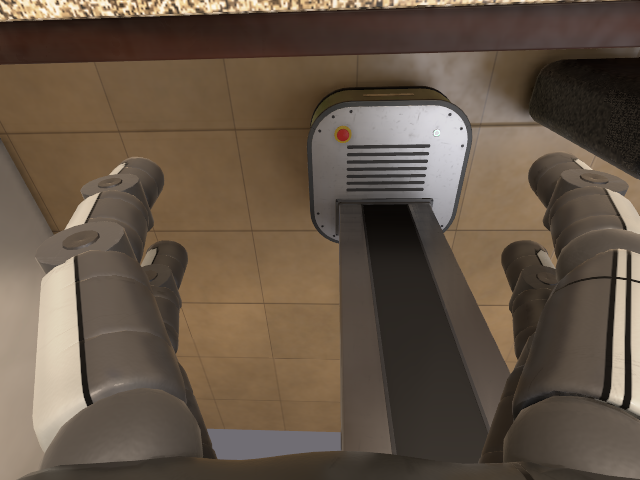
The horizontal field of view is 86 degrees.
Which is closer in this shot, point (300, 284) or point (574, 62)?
point (574, 62)

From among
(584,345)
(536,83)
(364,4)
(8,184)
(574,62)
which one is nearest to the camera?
(584,345)

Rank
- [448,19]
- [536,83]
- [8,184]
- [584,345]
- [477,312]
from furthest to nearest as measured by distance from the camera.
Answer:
[8,184] > [536,83] > [477,312] > [448,19] > [584,345]

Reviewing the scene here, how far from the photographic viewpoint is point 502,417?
0.268ft

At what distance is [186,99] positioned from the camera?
1.15 meters

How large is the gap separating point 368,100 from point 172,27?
70.5 cm

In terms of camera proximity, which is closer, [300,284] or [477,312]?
[477,312]

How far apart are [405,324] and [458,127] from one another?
578 mm

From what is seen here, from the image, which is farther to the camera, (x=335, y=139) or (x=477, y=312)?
(x=335, y=139)

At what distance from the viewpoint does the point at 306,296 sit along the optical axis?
1628mm

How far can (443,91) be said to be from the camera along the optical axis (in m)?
1.10

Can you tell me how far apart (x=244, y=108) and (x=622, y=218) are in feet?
3.96

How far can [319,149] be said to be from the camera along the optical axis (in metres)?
0.97

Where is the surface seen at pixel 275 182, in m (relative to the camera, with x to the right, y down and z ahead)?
(-0.170, -0.219, 1.303)

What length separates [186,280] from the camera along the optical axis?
5.255 ft

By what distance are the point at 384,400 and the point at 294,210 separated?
94.5 centimetres

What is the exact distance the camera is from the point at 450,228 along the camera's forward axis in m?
1.39

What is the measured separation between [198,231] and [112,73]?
2.054ft

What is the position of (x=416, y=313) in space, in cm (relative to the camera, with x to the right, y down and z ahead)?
(18.7, 14.2, 66.2)

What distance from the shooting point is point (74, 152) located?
4.160ft

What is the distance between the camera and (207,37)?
0.871ft

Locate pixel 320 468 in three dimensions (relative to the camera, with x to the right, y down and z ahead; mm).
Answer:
(0, 23, 35)

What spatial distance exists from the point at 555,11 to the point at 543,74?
957 mm
